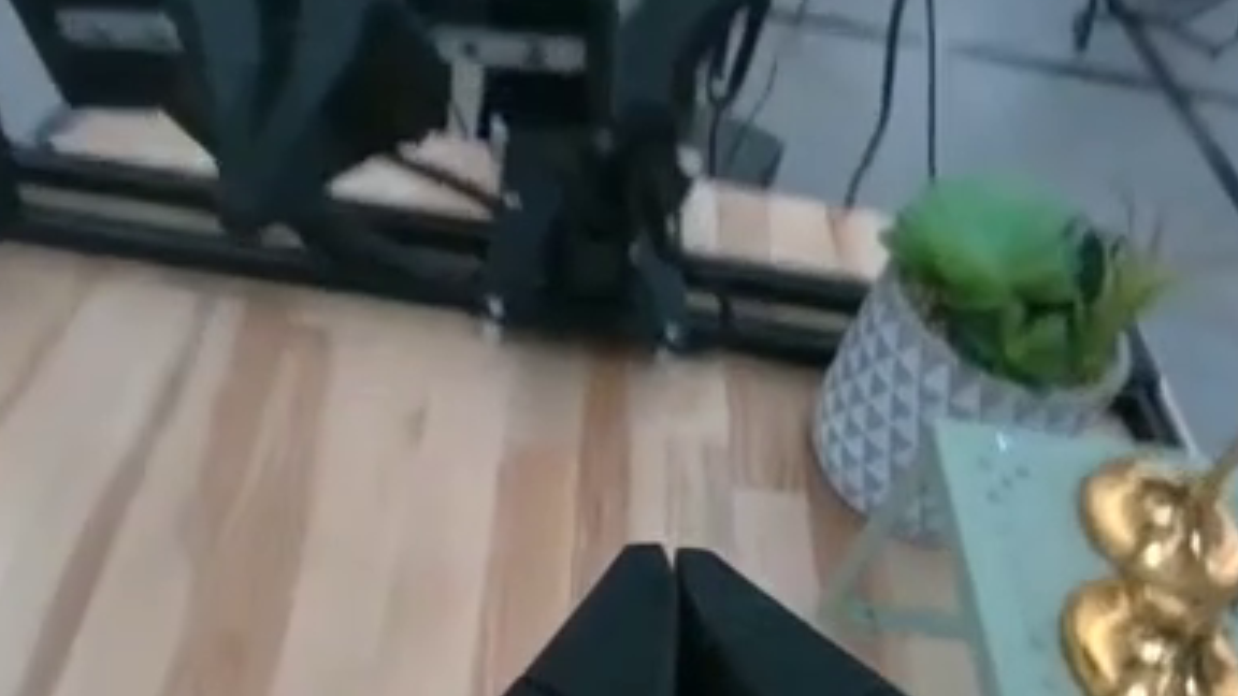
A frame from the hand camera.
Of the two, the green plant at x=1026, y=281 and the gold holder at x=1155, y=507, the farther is the green plant.
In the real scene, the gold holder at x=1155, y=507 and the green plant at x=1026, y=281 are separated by fourteen centimetres, point to point.
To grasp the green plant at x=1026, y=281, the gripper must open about twelve centimetres.
